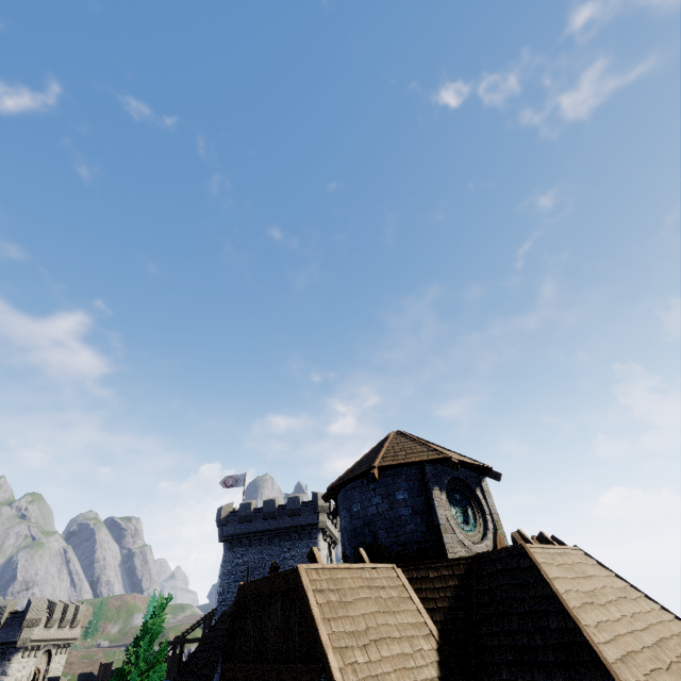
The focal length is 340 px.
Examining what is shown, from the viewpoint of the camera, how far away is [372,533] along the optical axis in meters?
10.5

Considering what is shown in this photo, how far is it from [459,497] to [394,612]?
4.87 m

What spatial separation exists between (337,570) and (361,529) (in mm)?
2953

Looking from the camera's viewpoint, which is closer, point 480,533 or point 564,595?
point 564,595

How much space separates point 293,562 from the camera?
107ft

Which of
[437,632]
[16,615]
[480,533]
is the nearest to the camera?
[437,632]

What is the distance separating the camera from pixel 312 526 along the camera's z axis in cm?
3384

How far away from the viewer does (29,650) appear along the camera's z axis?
31484 millimetres

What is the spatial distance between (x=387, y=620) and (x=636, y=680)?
4281 mm

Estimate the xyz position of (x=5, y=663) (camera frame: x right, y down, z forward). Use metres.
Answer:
(-29.13, 28.11, 29.64)

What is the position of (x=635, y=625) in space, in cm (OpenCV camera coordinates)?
(628, 605, 724)

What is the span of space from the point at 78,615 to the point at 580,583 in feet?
168

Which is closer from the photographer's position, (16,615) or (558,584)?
(558,584)

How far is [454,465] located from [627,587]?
4969mm

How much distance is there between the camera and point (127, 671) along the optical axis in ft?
47.2

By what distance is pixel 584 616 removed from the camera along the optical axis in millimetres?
6602

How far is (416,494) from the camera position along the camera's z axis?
10.6 metres

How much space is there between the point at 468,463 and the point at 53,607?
45.2 meters

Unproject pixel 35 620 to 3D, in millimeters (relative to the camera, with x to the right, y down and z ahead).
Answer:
(-28020, 25771, 31297)

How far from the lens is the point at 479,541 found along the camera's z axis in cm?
1085

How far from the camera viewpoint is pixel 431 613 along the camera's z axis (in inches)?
319

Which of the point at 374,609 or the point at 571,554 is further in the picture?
the point at 571,554

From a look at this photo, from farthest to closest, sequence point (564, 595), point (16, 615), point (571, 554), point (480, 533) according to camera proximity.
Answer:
point (16, 615)
point (480, 533)
point (571, 554)
point (564, 595)
